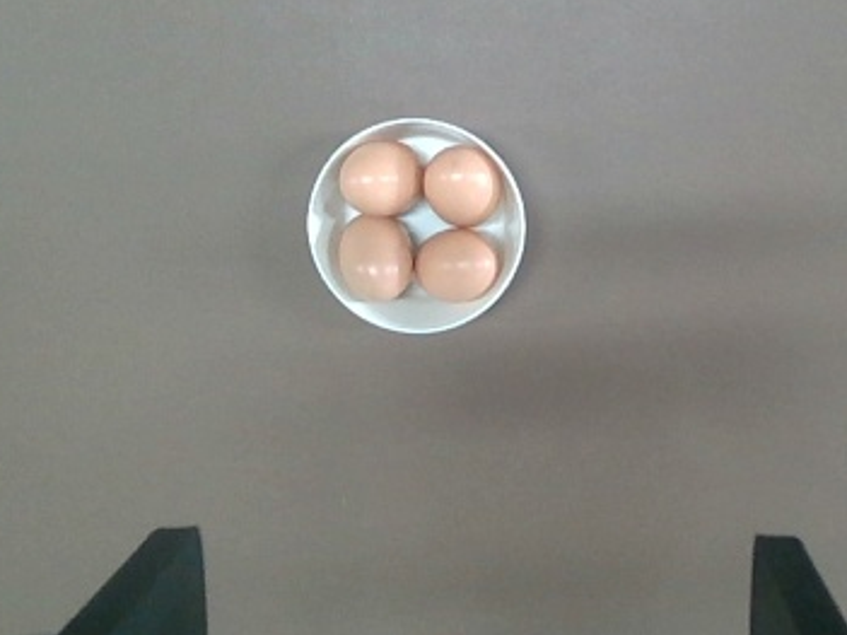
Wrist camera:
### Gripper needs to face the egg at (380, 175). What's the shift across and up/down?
Left: 3.0in, up: 1.7in.

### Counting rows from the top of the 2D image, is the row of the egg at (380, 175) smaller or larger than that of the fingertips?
Smaller.

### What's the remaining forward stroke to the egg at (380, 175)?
13.7in.

